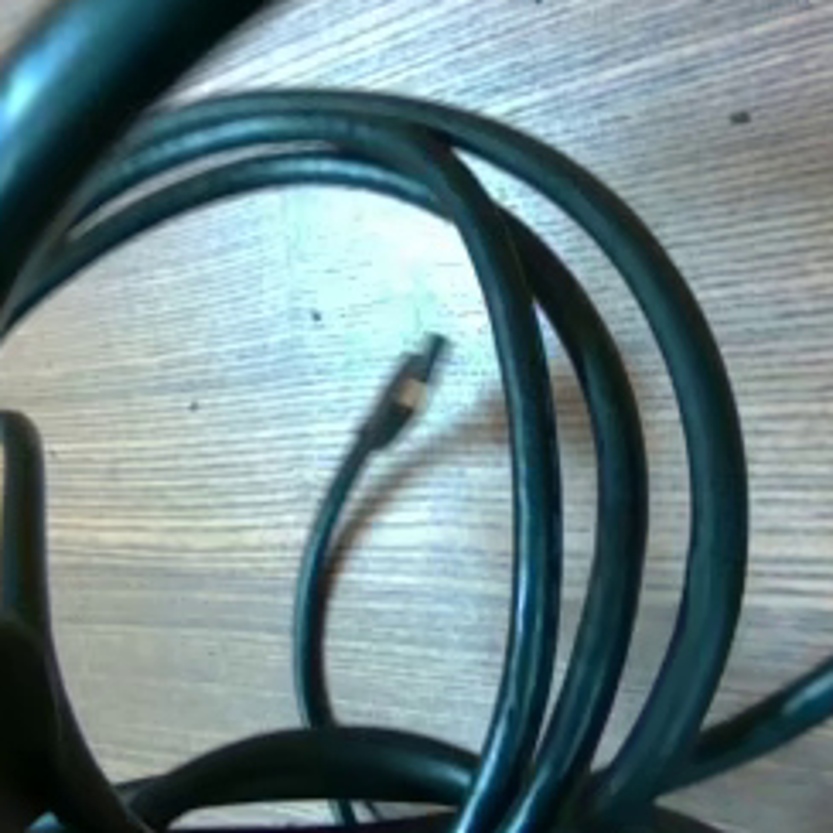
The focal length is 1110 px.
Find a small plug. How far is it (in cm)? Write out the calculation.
Location: (404, 394)
Edges: (372, 450), (440, 335)
Apparent span = sqrt((440 - 372)^2 + (450 - 335)^2) = 134 px
Physical span ≈ 3.3 cm
Depth = focal length * physical span / apparent span = 1110 * 3.3 / 134 = 27.3 cm
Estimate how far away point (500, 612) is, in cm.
25.6
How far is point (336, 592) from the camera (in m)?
0.29
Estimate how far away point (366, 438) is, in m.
0.27
